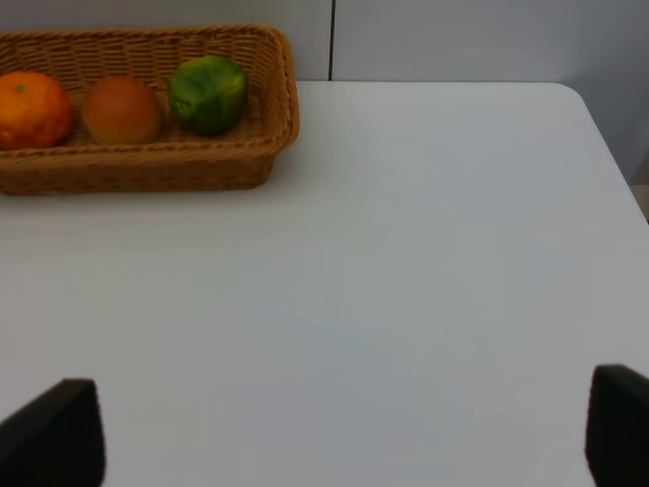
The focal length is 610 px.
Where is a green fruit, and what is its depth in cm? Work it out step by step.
Pixel: (208, 86)
Endpoints: (208, 56), (208, 134)
Span in the image = 134 - 56 = 78 px
Physical span ~ 6.6 cm
Depth = focal length * physical span / span in the image = 610 * 6.6 / 78 = 51.6 cm
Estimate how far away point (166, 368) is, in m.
0.41
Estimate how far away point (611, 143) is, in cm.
70.2
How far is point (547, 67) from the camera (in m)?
0.63
